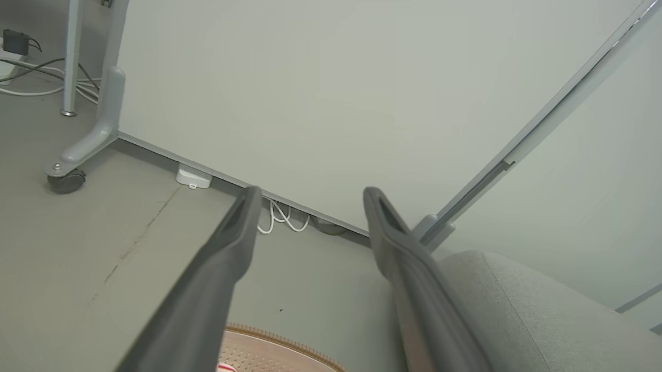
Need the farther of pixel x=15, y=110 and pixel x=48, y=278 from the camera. pixel x=15, y=110
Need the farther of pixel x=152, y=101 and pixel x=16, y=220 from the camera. pixel x=152, y=101
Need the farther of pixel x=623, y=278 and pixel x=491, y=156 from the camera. pixel x=623, y=278
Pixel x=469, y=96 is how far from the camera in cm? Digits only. 66.9
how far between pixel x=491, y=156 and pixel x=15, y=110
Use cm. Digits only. 127.6
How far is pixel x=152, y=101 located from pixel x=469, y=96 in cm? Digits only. 77.0
